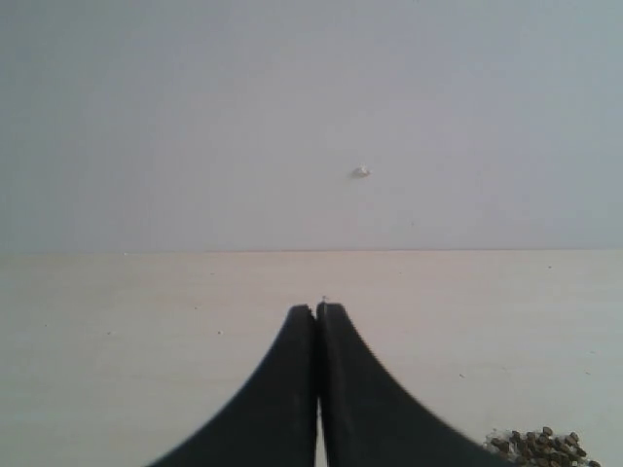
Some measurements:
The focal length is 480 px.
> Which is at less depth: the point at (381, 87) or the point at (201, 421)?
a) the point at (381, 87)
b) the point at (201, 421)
b)
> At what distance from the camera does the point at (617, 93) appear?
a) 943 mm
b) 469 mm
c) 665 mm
c)
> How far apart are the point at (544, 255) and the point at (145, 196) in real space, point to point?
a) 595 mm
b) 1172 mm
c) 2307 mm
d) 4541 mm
a)
